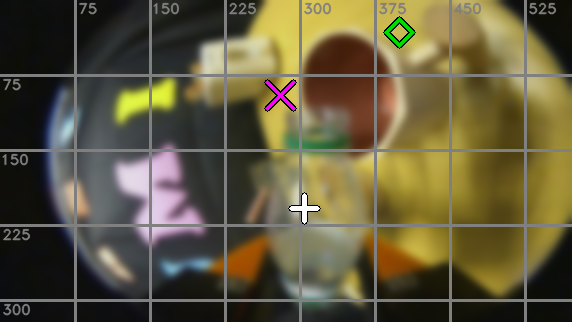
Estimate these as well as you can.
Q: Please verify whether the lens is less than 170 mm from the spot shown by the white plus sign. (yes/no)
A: yes
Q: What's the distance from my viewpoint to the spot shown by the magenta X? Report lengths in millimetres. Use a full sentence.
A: Along the camera's viewing axis, the spot shown by the magenta X is 396 mm out.
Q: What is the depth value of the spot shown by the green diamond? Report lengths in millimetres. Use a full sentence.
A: The camera sees the spot shown by the green diamond at a depth of 108 mm.
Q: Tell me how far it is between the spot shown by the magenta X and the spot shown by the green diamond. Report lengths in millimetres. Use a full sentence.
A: Going straight from the spot shown by the magenta X to the spot shown by the green diamond covers 312 mm.
